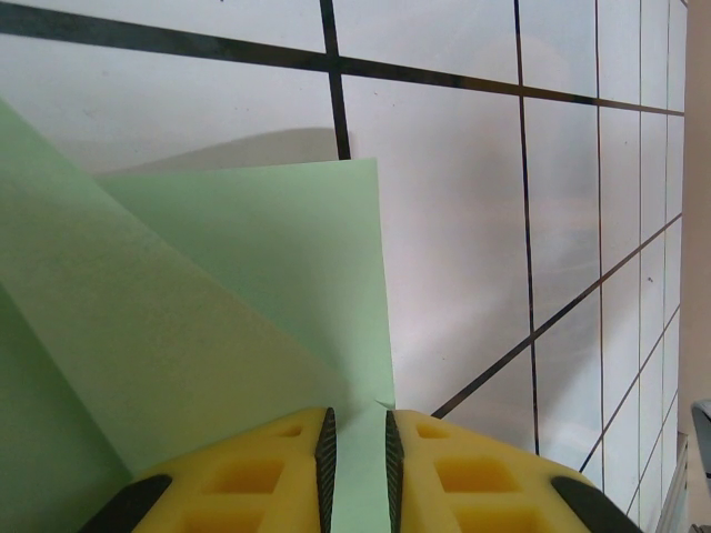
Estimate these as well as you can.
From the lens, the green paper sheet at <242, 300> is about 8 cm away.
